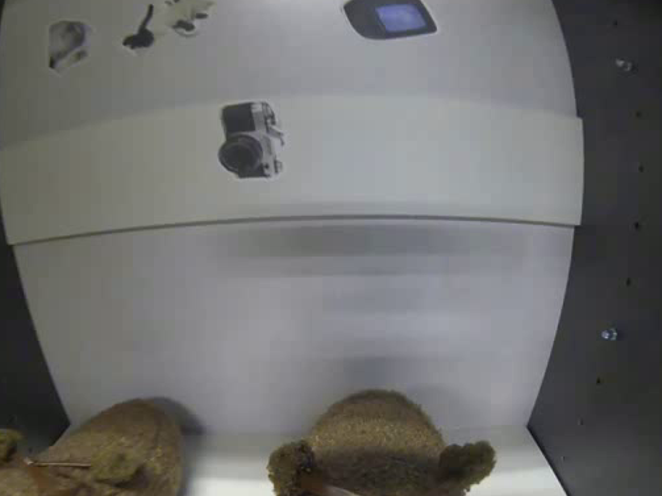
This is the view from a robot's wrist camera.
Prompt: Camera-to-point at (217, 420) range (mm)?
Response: 232 mm.

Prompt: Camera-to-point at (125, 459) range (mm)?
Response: 135 mm.

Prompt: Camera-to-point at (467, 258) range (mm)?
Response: 209 mm.

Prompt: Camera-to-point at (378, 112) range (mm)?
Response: 192 mm.

